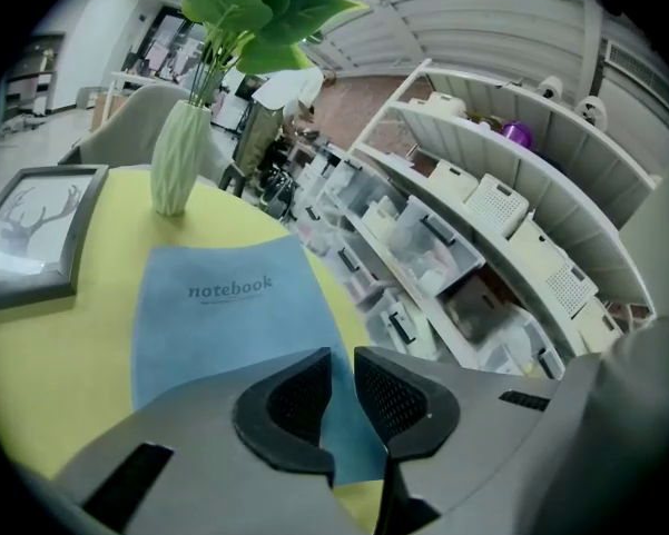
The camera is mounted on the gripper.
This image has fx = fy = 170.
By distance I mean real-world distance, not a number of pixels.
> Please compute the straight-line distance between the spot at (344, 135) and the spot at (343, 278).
2.347 meters
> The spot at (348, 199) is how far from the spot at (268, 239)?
0.905 meters
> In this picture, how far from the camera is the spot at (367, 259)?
0.963 meters
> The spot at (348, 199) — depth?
1.039 meters
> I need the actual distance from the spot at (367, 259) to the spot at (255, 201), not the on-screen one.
1.342 meters
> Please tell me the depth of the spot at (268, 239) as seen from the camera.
0.248 meters
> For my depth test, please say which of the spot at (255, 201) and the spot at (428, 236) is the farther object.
The spot at (255, 201)
